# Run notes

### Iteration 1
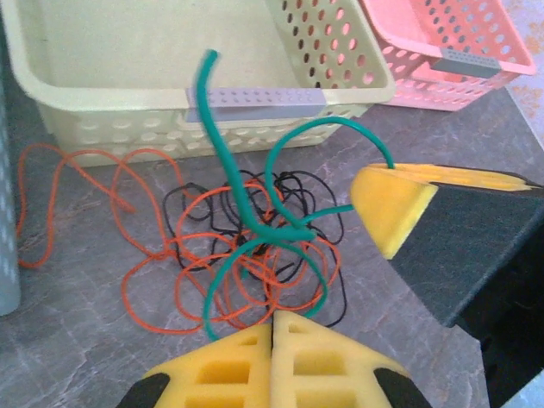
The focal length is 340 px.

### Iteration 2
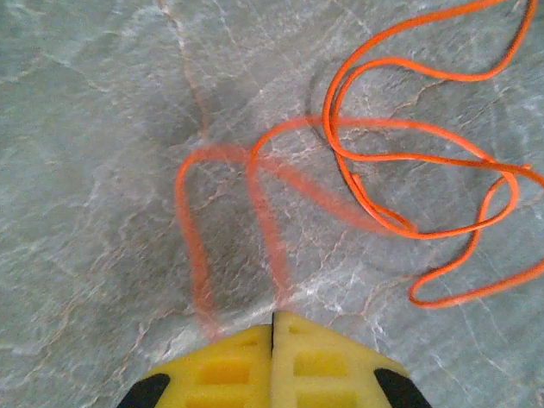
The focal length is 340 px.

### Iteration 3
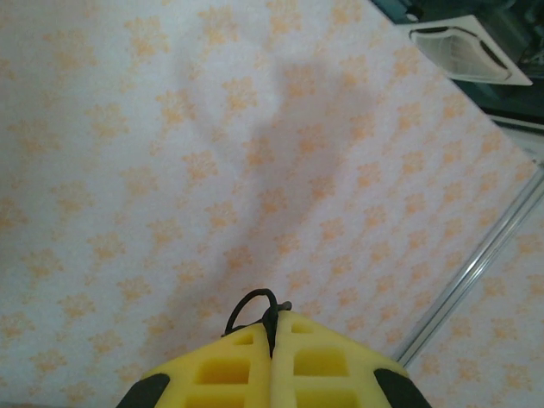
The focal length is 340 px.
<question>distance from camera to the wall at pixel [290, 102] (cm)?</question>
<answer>53.3</answer>
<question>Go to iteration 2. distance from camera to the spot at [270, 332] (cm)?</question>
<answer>8.1</answer>
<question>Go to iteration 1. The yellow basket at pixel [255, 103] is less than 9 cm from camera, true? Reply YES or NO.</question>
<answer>NO.</answer>
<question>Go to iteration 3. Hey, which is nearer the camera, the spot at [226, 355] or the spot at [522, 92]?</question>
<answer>spot at [226, 355]</answer>
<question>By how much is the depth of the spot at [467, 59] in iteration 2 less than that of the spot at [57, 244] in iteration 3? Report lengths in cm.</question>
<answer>39.9</answer>
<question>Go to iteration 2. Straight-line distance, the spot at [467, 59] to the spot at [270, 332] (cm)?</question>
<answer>10.1</answer>
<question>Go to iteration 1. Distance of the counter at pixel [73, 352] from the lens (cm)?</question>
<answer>17.0</answer>
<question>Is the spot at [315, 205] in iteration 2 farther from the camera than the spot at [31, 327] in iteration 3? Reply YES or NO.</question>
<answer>NO.</answer>
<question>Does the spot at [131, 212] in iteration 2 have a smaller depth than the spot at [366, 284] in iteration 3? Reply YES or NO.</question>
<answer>YES.</answer>
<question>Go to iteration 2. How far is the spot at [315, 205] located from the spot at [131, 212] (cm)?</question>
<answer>5.4</answer>
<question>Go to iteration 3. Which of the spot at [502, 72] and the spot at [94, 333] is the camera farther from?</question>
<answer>spot at [502, 72]</answer>
